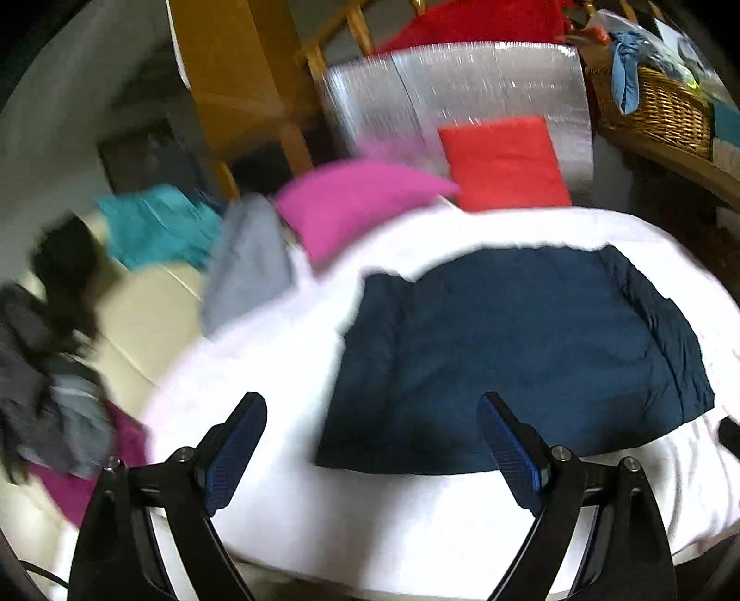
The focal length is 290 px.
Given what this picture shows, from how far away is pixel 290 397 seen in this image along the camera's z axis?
35.8 cm

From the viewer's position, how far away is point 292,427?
0.319 meters

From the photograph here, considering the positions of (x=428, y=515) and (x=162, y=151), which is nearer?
(x=428, y=515)

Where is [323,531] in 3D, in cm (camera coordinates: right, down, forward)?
(-4.5, 20.1, 20.7)

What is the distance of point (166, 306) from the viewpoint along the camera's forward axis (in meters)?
0.525

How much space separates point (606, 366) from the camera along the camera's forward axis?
0.206m

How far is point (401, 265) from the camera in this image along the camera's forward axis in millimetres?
568

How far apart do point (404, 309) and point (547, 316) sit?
0.544 feet

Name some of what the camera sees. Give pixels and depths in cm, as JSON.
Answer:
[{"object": "navy garment", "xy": [519, 361], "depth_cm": 23.3}, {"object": "white bed", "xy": [371, 523], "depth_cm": 20.5}]

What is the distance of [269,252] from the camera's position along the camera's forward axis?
64.5 centimetres

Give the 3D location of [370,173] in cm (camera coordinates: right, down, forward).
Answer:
(-0.4, -33.0, 59.4)

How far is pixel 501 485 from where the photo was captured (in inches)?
7.72

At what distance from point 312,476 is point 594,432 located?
0.929 feet

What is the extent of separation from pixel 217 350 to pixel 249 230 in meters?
0.328

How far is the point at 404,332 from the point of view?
0.991 ft

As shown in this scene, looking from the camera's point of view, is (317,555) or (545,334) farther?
(545,334)

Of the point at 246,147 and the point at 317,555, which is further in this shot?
the point at 246,147

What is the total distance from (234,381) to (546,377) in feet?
1.424
